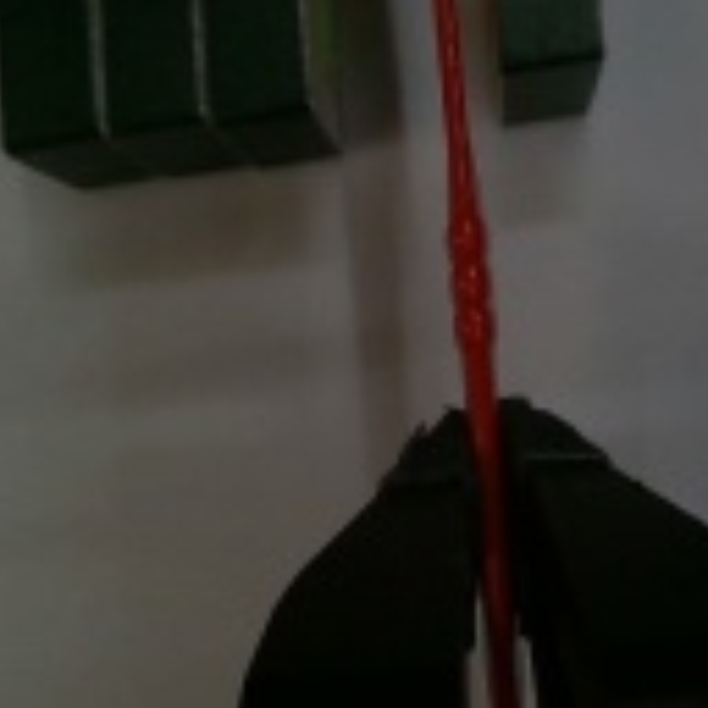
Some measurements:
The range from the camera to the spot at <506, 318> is 21.2 cm.
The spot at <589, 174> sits 20.9 cm from the camera.
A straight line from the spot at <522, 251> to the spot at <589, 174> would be 2.2 cm long.
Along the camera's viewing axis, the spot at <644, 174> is 20.6 cm out.
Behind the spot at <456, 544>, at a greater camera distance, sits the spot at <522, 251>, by 12.0 cm.
